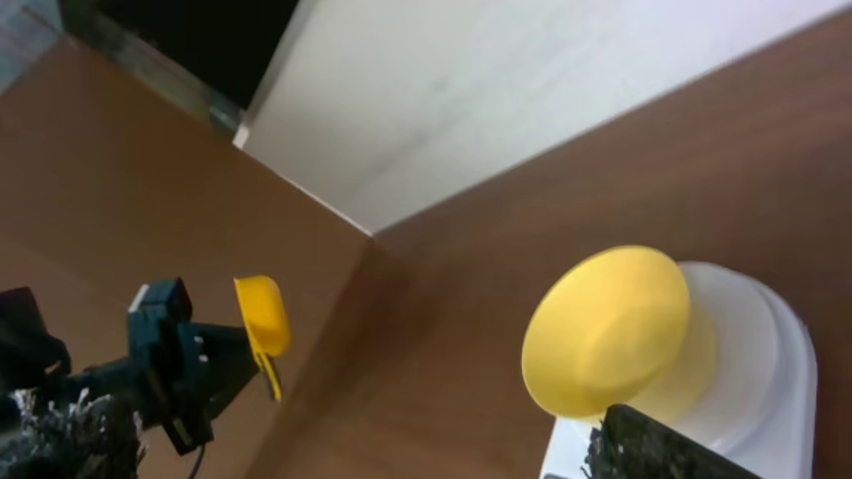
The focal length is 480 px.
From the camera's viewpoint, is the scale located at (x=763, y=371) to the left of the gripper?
nope
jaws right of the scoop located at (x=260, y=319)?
yep
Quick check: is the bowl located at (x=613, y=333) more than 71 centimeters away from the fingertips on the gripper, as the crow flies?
nope
